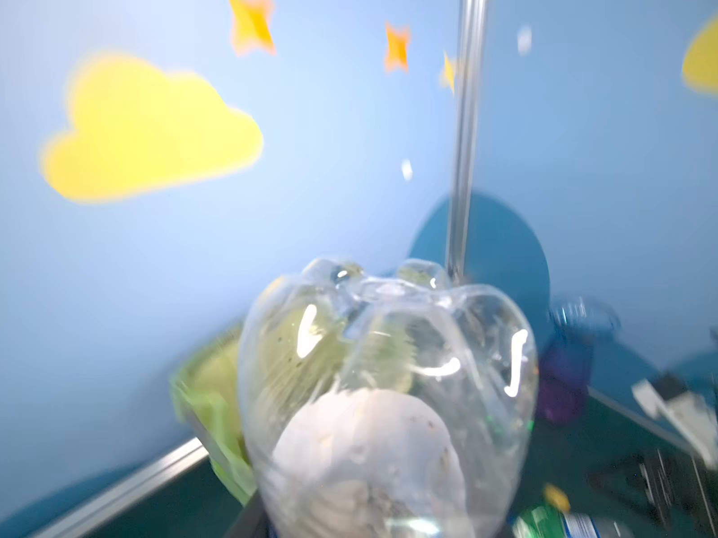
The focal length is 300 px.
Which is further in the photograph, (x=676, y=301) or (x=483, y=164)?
(x=483, y=164)

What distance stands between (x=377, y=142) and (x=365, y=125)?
4.1 cm

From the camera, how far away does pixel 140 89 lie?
356 mm

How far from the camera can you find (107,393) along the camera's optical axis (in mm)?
445

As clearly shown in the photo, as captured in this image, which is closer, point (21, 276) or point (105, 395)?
point (21, 276)

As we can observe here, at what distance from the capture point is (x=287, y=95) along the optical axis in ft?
1.494

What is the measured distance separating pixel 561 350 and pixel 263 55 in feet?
2.156

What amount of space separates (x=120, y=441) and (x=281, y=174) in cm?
48.7

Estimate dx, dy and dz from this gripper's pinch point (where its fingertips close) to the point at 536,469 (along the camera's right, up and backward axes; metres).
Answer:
(0.301, -0.261, -0.399)

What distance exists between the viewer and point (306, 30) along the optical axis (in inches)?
17.34

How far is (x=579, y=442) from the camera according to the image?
517mm

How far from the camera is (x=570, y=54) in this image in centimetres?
50.1

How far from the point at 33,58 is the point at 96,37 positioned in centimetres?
5.8

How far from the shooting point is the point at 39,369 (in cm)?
38.3

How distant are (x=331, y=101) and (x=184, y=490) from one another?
0.671 meters

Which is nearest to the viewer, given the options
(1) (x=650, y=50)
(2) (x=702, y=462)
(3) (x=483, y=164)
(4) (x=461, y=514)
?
(4) (x=461, y=514)

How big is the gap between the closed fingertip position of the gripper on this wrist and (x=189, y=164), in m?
0.432

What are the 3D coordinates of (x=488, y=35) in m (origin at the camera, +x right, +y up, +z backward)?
(0.244, 0.409, -0.589)

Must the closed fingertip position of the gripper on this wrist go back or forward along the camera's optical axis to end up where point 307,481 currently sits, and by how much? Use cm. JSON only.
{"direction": "back", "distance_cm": 2.8}

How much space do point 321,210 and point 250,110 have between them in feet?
0.611

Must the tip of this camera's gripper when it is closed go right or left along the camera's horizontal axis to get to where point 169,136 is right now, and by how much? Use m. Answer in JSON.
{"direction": "left", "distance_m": 0.237}

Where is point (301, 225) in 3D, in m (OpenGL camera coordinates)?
(-0.104, 0.071, -0.549)

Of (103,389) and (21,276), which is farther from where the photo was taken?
(103,389)

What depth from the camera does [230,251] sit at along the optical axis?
0.486m

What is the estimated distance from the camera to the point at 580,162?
0.541 m

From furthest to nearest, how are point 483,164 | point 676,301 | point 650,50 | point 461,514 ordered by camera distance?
point 483,164, point 676,301, point 650,50, point 461,514

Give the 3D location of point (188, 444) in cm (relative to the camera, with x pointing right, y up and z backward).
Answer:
(-32.2, -31.1, -55.3)
